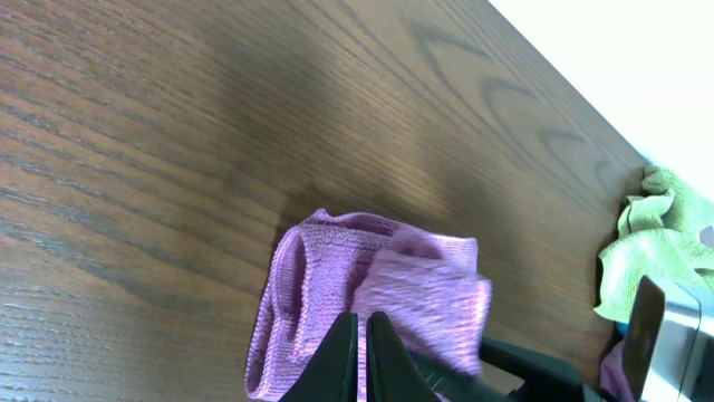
Looking at this photo, would you say pixel column 329, row 16 is nearer to the camera than pixel column 482, row 243? -> yes
how far away is pixel column 465, row 50 from the camera in this shot -> around 340 millimeters
Can you tell how far pixel column 148, row 63 is from the camera? -> around 183 millimeters
Could you check which is nearer to the camera, pixel column 454, row 147 or pixel column 521, row 197? -> pixel column 454, row 147
Please tell me the depth of pixel column 454, row 162 as seen from the camera. -> around 313 millimeters
